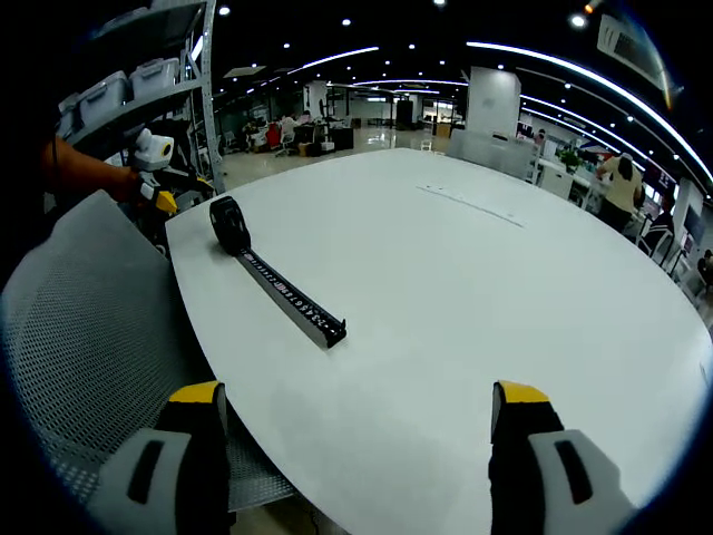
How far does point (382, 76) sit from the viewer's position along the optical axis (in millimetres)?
4690

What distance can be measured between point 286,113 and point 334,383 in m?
6.953

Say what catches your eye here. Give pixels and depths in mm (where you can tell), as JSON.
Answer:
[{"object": "mesh chair seat", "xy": [90, 336]}, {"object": "blade", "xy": [295, 299], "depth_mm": 254}]

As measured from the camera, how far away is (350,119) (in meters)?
4.698

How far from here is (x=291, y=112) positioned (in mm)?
5096

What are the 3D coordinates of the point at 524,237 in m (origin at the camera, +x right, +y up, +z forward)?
(0.337, 0.078, 0.397)

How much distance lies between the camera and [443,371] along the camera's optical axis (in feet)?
0.640

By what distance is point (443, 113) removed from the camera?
15.483ft

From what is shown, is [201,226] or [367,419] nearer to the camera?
[367,419]

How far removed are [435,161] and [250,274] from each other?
0.912 meters

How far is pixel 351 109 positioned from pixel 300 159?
108.20 inches

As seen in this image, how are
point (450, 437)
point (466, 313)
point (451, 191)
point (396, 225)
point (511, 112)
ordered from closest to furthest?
point (450, 437) < point (466, 313) < point (396, 225) < point (451, 191) < point (511, 112)

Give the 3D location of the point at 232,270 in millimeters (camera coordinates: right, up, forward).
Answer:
(-191, 8, 315)

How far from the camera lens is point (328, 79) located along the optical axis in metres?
4.669

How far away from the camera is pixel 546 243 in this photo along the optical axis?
0.386 meters

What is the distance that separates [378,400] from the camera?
17.7cm

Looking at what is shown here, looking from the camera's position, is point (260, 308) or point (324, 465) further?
point (260, 308)

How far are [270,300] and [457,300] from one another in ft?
0.739
